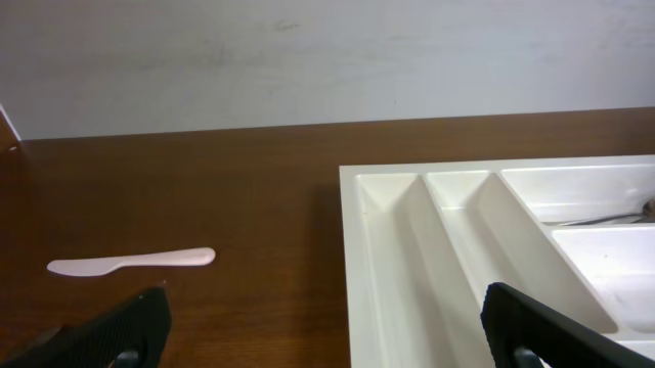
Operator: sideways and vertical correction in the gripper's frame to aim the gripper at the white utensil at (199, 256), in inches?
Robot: left: 5.3, down: 5.7
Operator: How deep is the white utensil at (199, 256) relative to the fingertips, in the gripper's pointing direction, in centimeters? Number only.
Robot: 20.3
